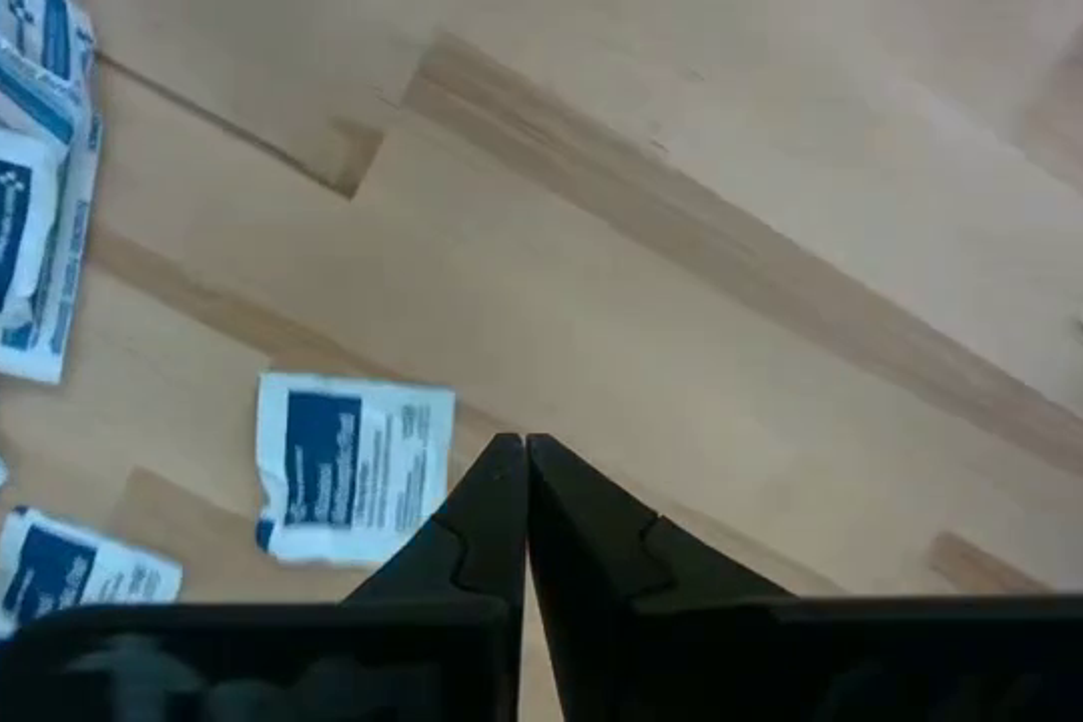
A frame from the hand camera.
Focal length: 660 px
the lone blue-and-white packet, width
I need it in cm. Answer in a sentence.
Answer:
Edge to edge, the lone blue-and-white packet spans 5cm.
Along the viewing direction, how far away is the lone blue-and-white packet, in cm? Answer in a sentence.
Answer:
The lone blue-and-white packet appears at a camera distance of 17cm.
